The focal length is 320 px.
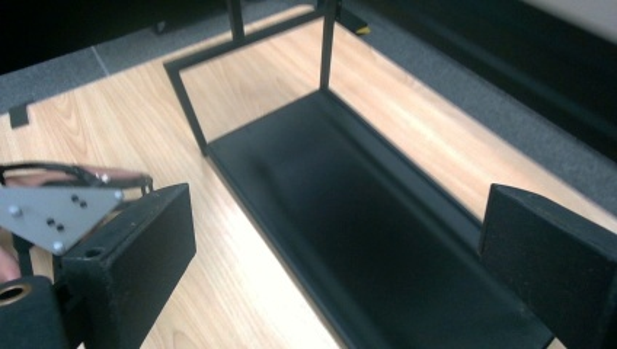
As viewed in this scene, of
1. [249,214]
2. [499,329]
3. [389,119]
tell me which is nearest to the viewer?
[499,329]

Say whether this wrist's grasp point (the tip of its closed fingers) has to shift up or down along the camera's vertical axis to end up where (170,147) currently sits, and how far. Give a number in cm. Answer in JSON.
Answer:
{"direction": "up", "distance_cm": 4.3}

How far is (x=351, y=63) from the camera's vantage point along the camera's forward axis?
1.747ft

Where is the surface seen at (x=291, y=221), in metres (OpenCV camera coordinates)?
(-0.018, 0.054, 0.358)

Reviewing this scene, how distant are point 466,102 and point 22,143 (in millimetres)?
1481

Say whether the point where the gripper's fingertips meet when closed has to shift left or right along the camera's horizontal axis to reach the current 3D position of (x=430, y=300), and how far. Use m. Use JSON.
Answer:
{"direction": "right", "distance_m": 0.112}

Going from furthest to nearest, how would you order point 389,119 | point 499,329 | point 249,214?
point 389,119, point 249,214, point 499,329

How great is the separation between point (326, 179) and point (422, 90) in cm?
23.8

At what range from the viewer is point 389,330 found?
0.973ft

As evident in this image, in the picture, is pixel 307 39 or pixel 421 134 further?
pixel 307 39

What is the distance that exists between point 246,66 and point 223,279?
339 mm

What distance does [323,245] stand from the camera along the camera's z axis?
1.125 ft

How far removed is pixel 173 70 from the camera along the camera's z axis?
0.30m

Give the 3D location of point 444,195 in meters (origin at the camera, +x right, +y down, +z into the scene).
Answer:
(0.164, 0.026, 0.379)

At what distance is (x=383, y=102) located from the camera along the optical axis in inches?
18.97

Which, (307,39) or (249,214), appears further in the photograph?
(307,39)

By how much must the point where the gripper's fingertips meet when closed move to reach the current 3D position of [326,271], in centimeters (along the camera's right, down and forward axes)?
(1.0, 9.4, 21.4)

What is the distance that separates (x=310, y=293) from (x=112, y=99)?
406 millimetres

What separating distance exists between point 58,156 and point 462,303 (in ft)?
1.67

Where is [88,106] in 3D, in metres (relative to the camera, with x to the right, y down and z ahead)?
(-0.324, -0.099, 0.462)

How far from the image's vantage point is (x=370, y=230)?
354 mm

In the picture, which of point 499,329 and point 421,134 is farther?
point 421,134

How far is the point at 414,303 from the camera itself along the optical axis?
0.31 metres

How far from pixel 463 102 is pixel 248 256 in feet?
4.44

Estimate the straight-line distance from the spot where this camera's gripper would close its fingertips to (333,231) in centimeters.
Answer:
24.7

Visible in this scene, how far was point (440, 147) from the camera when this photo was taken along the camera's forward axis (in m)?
0.43

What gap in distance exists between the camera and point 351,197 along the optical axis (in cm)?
37.8
